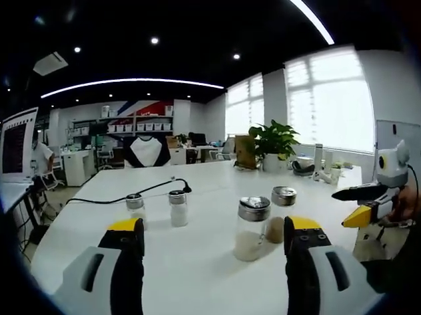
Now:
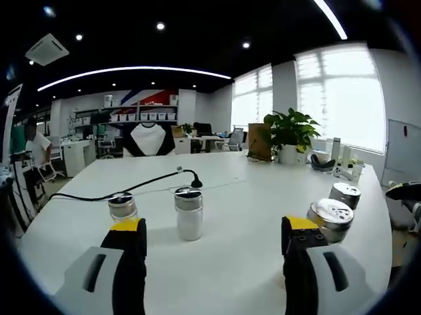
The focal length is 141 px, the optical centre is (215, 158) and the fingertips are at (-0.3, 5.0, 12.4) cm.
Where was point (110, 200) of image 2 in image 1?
[128, 198]
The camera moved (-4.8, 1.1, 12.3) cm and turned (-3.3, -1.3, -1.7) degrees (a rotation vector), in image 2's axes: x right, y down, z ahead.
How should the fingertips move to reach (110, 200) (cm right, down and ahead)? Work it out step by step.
In image 1: (128, 198)
Lens distortion: significant, but it mostly cancels in the depth
Without the rotation = (128, 198) rotated by (3.3, 1.3, 1.7) degrees = (133, 186)
Shift in x = 133 - 110 = 23 px
Pixels from centre = 133 - 215 = -82 px
Depth = (focal length · move right - pixels from centre · move ahead) / shift = (141 · (-4.8) - (-82) · 12.3) / 23 = (-676.8 - (-1008.6)) / 23 = 331.8 / 23 = 14.4 cm
Right of the camera ≈ -14.1 cm
Down from the camera ≈ 5.8 cm
Offset = (right, down, depth) - fingertips = (-14.1, 5.8, 14.4) - (-0.3, 5.0, 12.4) = (-13.8, 0.8, 2.0) cm
Would closing now pinch that exact spot? no
